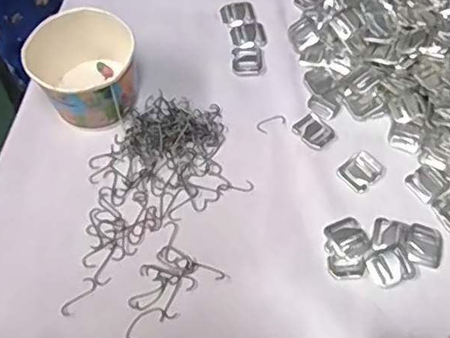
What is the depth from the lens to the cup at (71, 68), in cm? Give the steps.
Edge pixels: (80, 7), (80, 128)
Actual size parallel to the image plane ≈ 11.1 cm
Size in the image = 128 - 7 = 121 px
Focal length ≈ 570 px
Distance from the camera = focal length * actual size / size in the image = 570 * 11.1 / 121 = 52.3 cm
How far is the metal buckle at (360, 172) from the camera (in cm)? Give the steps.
Edge pixels: (348, 159), (374, 184)
Actual size parallel to the image plane ≈ 3.3 cm
Size in the image = sqrt((374 - 348)^2 + (184 - 159)^2) = 36 px
Distance from the camera = focal length * actual size / size in the image = 570 * 3.3 / 36 = 52.2 cm
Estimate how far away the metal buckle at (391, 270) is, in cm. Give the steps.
Edge pixels: (370, 275), (406, 258)
Actual size parallel to the image plane ≈ 3.4 cm
Size in the image = sqrt((406 - 370)^2 + (275 - 258)^2) = 40 px
Distance from the camera = focal length * actual size / size in the image = 570 * 3.4 / 40 = 48.5 cm
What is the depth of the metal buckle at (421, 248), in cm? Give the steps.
Edge pixels: (424, 225), (424, 267)
Actual size parallel to the image plane ≈ 3.6 cm
Size in the image = 267 - 225 = 42 px
Distance from the camera = focal length * actual size / size in the image = 570 * 3.6 / 42 = 48.9 cm
